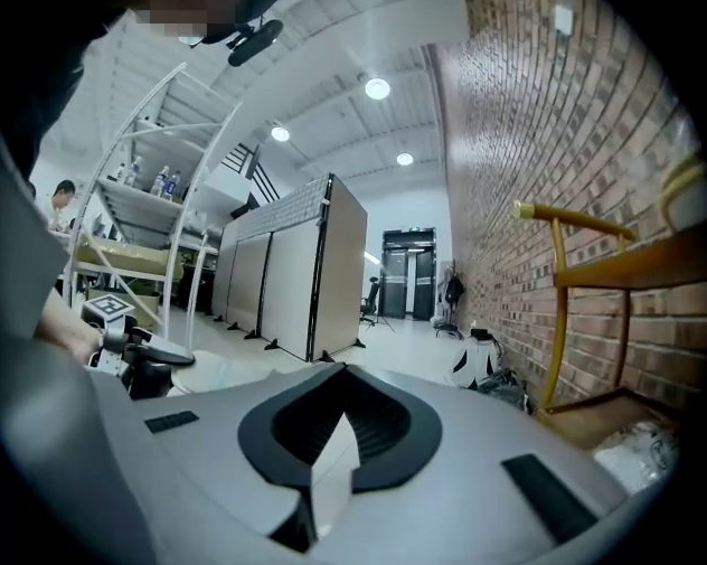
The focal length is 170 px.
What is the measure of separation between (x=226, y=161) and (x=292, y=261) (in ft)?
12.33

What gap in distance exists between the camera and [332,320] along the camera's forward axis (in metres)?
1.59

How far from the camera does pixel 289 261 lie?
1.62m

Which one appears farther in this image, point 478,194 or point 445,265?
point 445,265

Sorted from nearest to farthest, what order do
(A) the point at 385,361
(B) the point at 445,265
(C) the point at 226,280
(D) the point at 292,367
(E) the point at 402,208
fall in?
(D) the point at 292,367, (A) the point at 385,361, (C) the point at 226,280, (B) the point at 445,265, (E) the point at 402,208

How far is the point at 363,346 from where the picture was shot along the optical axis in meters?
1.98

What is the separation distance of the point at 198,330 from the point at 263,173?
4054 millimetres

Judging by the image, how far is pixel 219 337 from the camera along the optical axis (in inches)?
59.62

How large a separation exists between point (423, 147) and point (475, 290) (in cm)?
540.4

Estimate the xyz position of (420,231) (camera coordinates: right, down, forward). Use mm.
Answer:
(2305, -1768, 5486)

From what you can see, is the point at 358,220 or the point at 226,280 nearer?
the point at 358,220

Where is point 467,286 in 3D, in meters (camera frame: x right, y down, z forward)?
(1.946, 0.083, 2.600)

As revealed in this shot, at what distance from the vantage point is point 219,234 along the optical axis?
3344 mm

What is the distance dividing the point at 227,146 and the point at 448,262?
5.23 meters

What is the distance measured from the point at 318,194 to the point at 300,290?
0.94 metres

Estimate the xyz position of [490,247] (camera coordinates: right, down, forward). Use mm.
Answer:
(1394, -344, 1435)

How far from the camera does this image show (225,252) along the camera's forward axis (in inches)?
97.74

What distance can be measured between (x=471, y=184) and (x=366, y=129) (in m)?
4.32

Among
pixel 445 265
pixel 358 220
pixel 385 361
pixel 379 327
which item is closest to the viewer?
pixel 385 361

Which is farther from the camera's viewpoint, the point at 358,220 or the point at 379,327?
the point at 379,327

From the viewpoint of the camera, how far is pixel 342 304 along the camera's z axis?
1.74 metres

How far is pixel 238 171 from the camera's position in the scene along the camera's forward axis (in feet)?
9.72

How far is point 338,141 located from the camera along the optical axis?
470.3cm
